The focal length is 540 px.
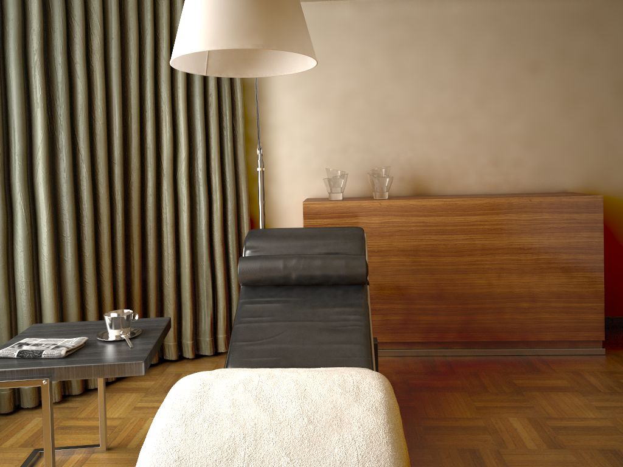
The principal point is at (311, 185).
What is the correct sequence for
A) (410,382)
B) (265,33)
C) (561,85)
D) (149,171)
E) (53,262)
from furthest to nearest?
1. (561,85)
2. (149,171)
3. (410,382)
4. (53,262)
5. (265,33)

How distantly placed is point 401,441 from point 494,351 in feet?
6.55

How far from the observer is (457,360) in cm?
299

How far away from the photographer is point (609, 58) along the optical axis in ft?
11.1

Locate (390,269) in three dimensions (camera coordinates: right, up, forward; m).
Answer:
(0.45, -0.48, 3.06)

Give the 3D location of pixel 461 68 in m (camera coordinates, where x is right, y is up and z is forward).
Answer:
(0.96, 0.75, 3.43)

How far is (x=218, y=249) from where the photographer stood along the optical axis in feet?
10.4

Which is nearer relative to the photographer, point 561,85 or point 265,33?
point 265,33

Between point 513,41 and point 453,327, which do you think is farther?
point 513,41

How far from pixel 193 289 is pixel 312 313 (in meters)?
1.14

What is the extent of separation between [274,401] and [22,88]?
1923 millimetres

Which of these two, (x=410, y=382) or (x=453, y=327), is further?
(x=453, y=327)

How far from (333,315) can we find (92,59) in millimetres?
1739

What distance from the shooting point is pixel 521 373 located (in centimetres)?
278

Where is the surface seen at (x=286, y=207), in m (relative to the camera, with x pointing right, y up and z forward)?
(-0.16, -0.14, 3.52)

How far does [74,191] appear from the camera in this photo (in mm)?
2688

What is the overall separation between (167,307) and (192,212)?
56 cm

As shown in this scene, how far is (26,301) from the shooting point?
8.09 feet

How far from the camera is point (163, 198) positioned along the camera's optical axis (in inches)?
119

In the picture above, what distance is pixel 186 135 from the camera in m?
3.05

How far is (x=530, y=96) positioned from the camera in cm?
341

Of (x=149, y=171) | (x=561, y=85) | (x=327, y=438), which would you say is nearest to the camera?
(x=327, y=438)

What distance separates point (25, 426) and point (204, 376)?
135 cm
